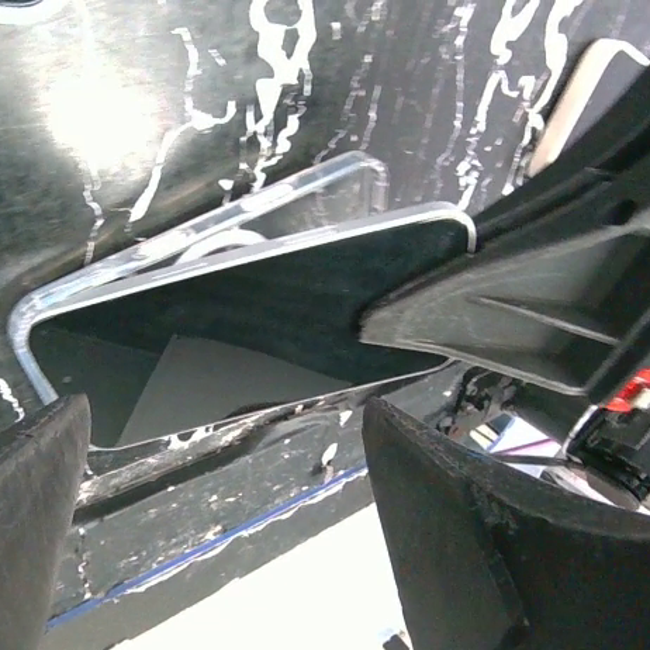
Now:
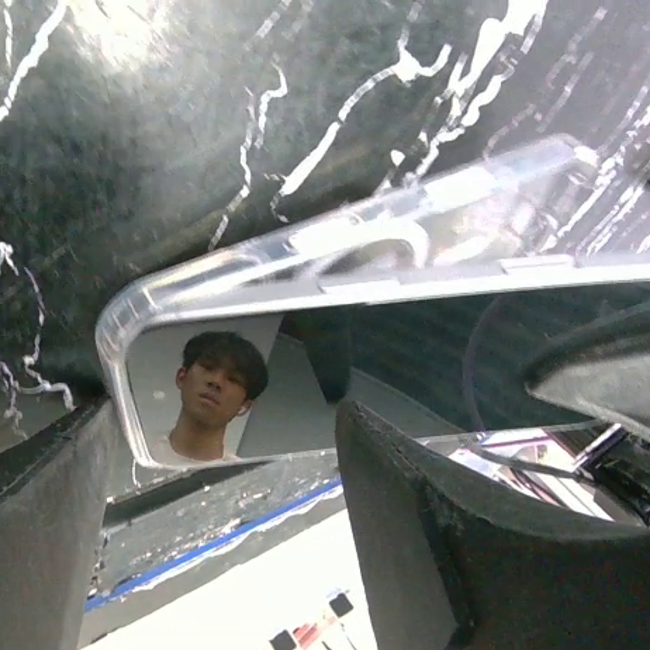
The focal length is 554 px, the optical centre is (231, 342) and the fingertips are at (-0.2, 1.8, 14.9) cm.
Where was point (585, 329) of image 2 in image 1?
[376, 282]
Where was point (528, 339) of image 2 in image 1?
[336, 297]
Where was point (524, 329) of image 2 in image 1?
[326, 290]
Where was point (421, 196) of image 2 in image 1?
[238, 209]
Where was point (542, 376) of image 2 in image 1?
[363, 325]
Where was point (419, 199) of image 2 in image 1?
[238, 211]
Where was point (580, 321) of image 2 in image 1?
[368, 276]
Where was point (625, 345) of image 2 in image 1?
[409, 287]
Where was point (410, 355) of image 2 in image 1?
[246, 323]
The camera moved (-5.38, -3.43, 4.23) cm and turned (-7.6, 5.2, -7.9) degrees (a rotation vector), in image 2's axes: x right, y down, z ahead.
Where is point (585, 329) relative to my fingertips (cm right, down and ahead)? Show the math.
Same point in image 1: (376, 282)
Lens distortion: small
Without the rotation = (376, 282) rotated by (7.6, -5.2, 7.9) degrees = (338, 226)
Disparity in x = 338 - 585 = -247 px
Pixels from centre = 338 - 231 = 107 px
Depth = (focal length * move right - pixels from centre * move ahead) / disparity = (554 * (-5.38) - 107 * 4.23) / (-247) = (-2980.52 - 452.61) / (-247) = -3433.13 / (-247) = 13.9 cm
Right of the camera = (x - centre x) * depth / focal length = (585 - 231) * 13.9 / 554 = 8.9 cm
Down from the camera = (y - centre y) * depth / focal length = (329 - 342) * 13.9 / 554 = -0.3 cm
From the fingertips = (right, down, depth) - fingertips = (8.9, -0.3, 13.9) - (-0.2, 1.8, 14.9) = (9.1, -2.1, -1.0) cm
If I closed now, would that point be between the fingertips? no
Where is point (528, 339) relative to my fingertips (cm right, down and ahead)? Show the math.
Same point in image 1: (336, 297)
Lens distortion: small
Without the rotation = (336, 297) rotated by (7.6, -5.2, 7.9) degrees = (296, 235)
Disparity in x = 296 - 528 = -232 px
Pixels from centre = 296 - 231 = 65 px
Depth = (focal length * move right - pixels from centre * move ahead) / disparity = (554 * (-5.38) - 65 * 4.23) / (-232) = (-2980.52 - 274.95) / (-232) = -3255.47 / (-232) = 14.0 cm
Right of the camera = (x - centre x) * depth / focal length = (528 - 231) * 14.0 / 554 = 7.5 cm
Down from the camera = (y - centre y) * depth / focal length = (339 - 342) * 14.0 / 554 = -0.1 cm
From the fingertips = (right, down, depth) - fingertips = (7.5, -0.1, 14.0) - (-0.2, 1.8, 14.9) = (7.7, -1.9, -0.9) cm
If I closed now, would that point be between the fingertips? no
